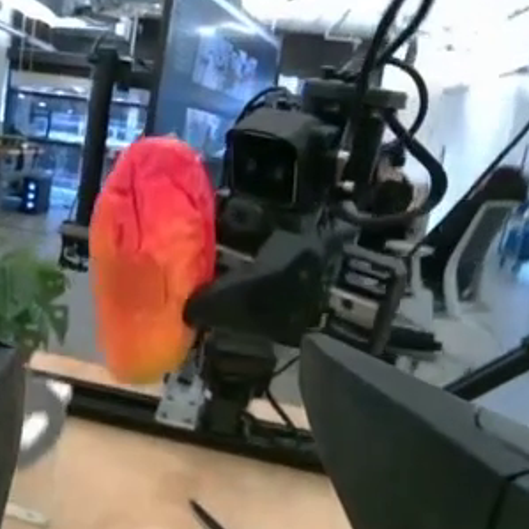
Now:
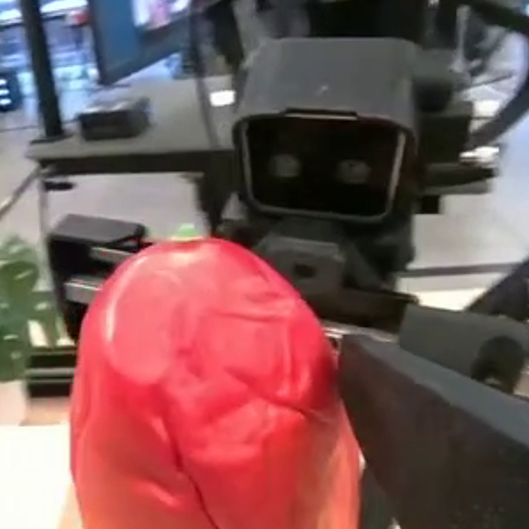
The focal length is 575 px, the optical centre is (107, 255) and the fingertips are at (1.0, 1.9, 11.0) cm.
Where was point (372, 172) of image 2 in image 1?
[285, 174]
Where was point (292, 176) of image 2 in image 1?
[253, 171]
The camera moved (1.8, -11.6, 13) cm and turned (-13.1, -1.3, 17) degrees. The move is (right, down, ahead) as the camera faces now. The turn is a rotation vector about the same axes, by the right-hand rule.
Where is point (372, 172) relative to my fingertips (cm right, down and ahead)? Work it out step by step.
Match in image 1: (285, 174)
Lens distortion: small
Without the rotation = (285, 174) rotated by (13.1, 1.3, -17) degrees = (258, -22)
Shift in y = -22 − 172 = -194 px
Pixels from centre = -22 − 255 = -277 px
Depth = (focal length × move down − pixels from centre × move ahead) / shift = (575 × (-11.6) − (-277) × 13) / (-194) = (-6670 − (-3601)) / (-194) = -3069 / (-194) = 15.8 cm
Right of the camera = (x − centre x) × depth / focal length = (372 − 107) × 15.8 / 575 = 7.3 cm
Down from the camera = (y − centre y) × depth / focal length = (172 − 255) × 15.8 / 575 = -2.3 cm
From the fingertips = (right, down, depth) − fingertips = (7.3, -2.3, 15.8) − (1.0, 1.9, 11.0) = (6.3, -4.2, 4.8) cm
Is that point where the fingertips would close? no
